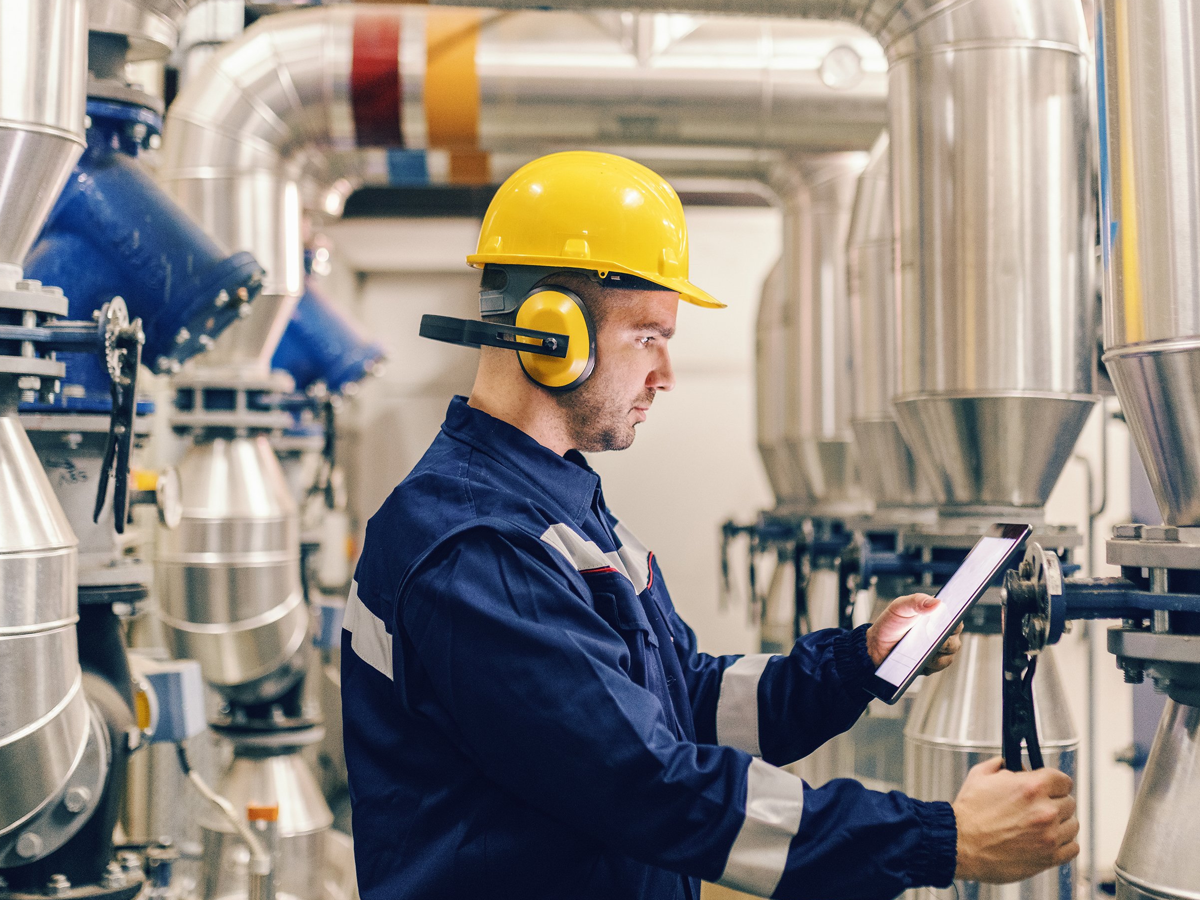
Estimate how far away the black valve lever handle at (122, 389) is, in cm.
196.0
